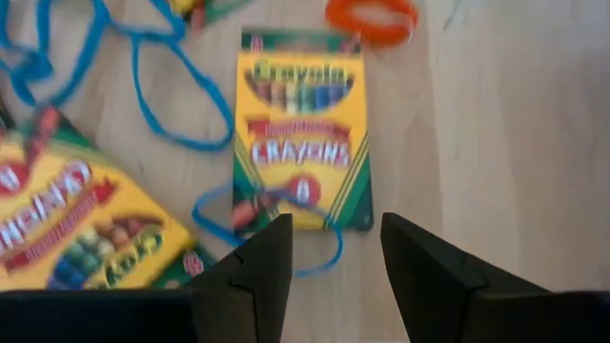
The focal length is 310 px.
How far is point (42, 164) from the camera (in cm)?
14.1
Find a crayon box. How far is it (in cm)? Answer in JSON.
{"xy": [301, 137], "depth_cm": 16.0}
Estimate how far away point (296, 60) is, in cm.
17.3
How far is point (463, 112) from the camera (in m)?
0.19
